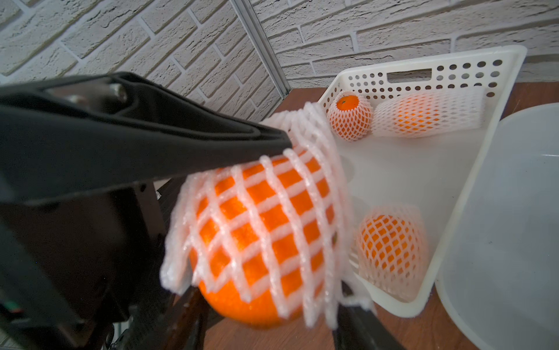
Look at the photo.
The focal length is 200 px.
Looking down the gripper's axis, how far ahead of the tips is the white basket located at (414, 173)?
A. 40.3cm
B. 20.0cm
B. 20.0cm
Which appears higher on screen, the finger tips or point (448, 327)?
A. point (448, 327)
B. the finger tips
B. the finger tips
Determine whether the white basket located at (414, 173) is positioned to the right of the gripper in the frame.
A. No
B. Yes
B. Yes
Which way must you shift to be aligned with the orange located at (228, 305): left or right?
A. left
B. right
A. left
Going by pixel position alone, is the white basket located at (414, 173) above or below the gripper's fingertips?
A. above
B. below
A. above
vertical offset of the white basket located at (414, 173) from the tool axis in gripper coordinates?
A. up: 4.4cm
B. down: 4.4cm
B. down: 4.4cm
